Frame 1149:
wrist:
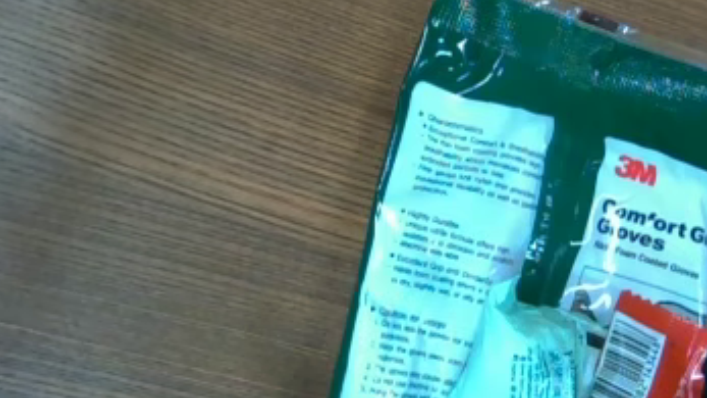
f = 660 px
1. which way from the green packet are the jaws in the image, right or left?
left
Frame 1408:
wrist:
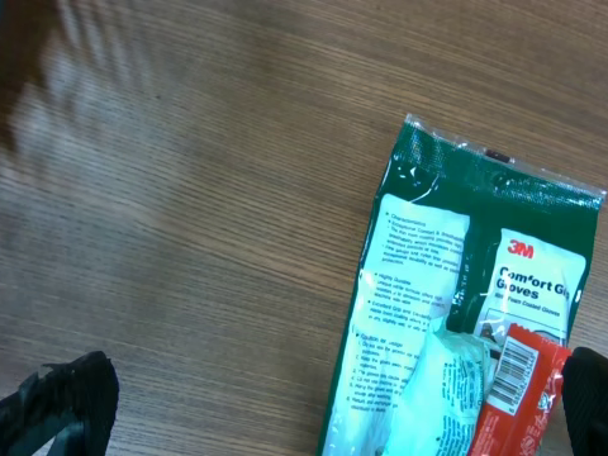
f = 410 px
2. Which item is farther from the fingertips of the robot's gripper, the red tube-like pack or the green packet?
the green packet
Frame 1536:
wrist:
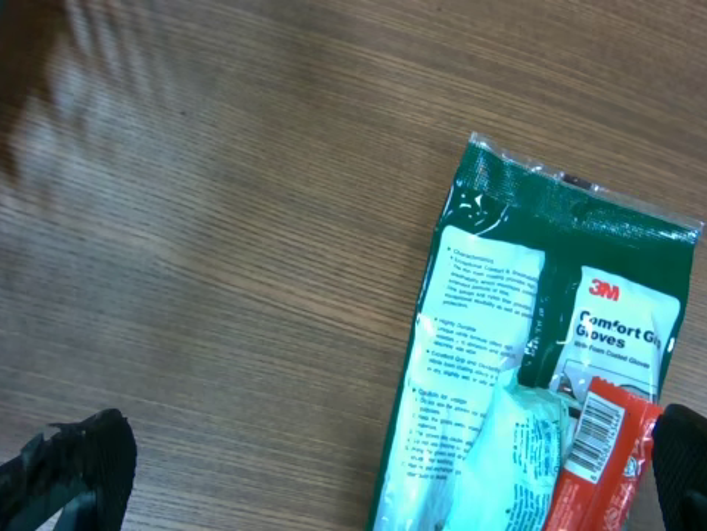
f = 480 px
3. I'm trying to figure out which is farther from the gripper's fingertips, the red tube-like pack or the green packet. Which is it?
the green packet
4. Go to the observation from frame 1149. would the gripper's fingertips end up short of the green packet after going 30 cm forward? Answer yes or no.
no
